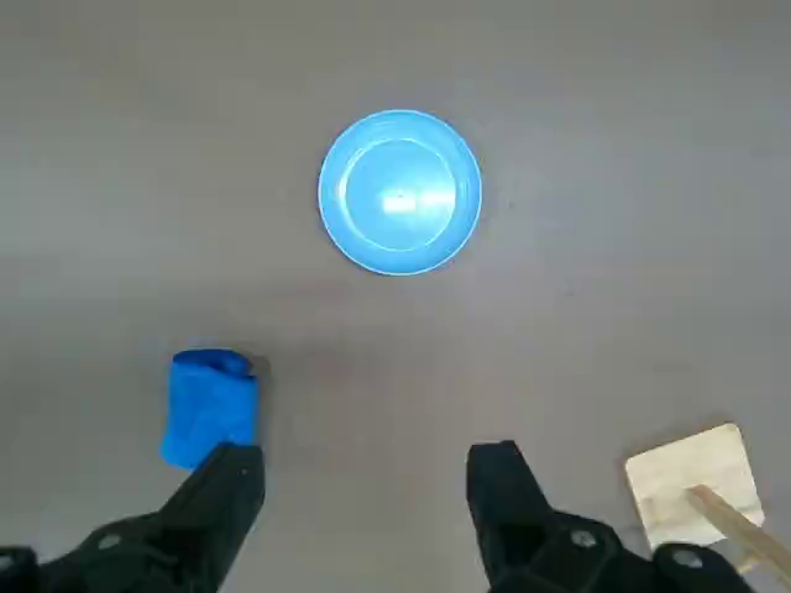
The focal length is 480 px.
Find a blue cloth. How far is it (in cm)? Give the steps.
Location: (213, 400)
Opposite edges: (170, 405), (256, 413)
Apparent size = √((256 − 170)² + (413 − 405)²) = 86 px
Physical size ≈ 10.7 cm
Depth = focal length × physical size ÷ apparent size = 480 × 10.7 ÷ 86 = 59.7 cm
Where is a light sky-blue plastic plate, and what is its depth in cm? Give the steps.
Location: (399, 179)
Opposite edges: (399, 110), (399, 274)
Apparent size = 274 − 110 = 164 px
Physical size ≈ 19.7 cm
Depth = focal length × physical size ÷ apparent size = 480 × 19.7 ÷ 164 = 57.7 cm
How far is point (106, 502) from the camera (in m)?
0.655
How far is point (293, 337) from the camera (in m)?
0.624
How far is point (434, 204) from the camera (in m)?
0.597
